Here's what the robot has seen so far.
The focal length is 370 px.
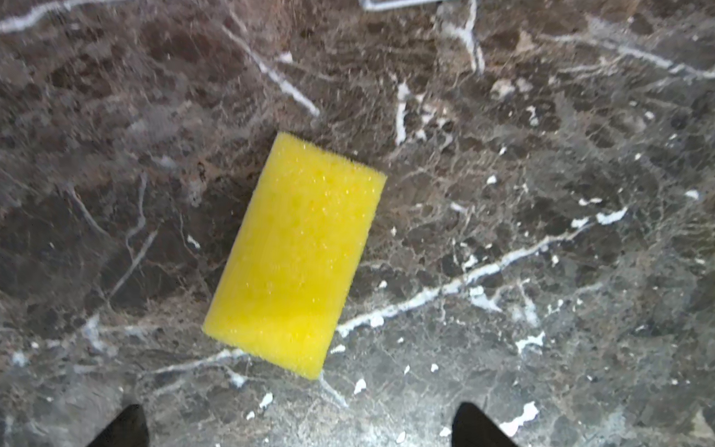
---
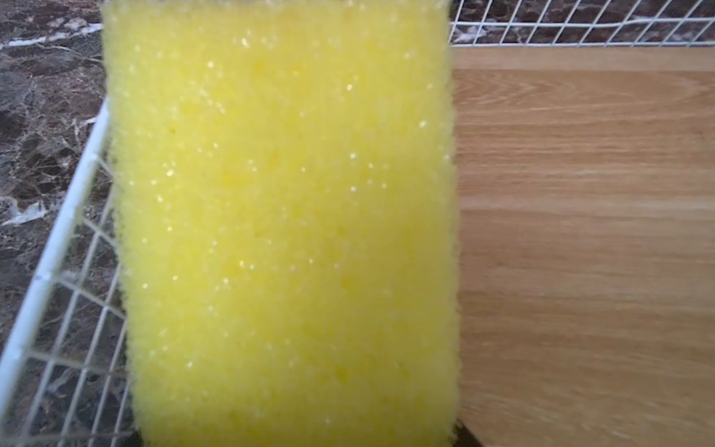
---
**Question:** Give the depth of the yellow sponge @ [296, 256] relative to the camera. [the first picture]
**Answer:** 0.204m

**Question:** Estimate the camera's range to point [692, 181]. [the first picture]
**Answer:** 0.282m

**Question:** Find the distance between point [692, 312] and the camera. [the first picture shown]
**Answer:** 0.270m

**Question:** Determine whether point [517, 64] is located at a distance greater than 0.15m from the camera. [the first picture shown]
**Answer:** Yep

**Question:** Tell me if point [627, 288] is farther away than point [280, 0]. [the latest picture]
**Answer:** Yep

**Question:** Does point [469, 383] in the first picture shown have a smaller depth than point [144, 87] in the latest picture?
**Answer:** Nope

